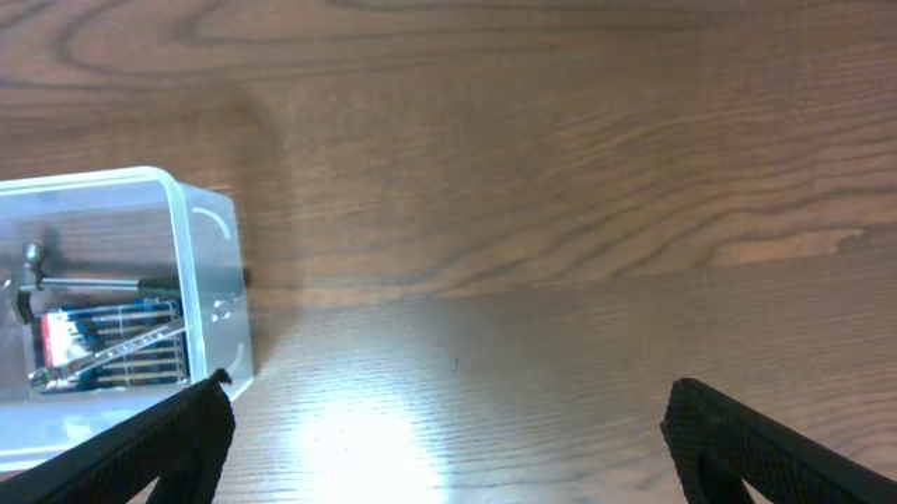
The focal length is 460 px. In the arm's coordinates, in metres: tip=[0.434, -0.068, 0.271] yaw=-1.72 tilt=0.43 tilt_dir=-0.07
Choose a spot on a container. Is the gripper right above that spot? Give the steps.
Container: pixel (122, 223)
Going straight down, the gripper lands at: (457, 293)
Gap right in the picture ≈ -0.288 m
Gap up in the picture ≈ 0.056 m
Picture right, in the arm's axes = (cos(yaw), sin(yaw)) = (cos(-1.72), sin(-1.72)) = (-0.149, -0.989)
Picture up, in the arm's axes = (-sin(yaw), cos(yaw)) = (0.989, -0.149)
Move = gap right × picture right + gap up × picture up = -0.288 × (-0.149, -0.989) + 0.056 × (0.989, -0.149) = (0.098, 0.276) m
Target = tip + move = (0.434, -0.068) + (0.098, 0.276) = (0.532, 0.208) m
Length of the move = √(0.098² + 0.276²) = 0.293 m
Lined up (within 0.02 m)? 0.293 ≥ 0.02, so no
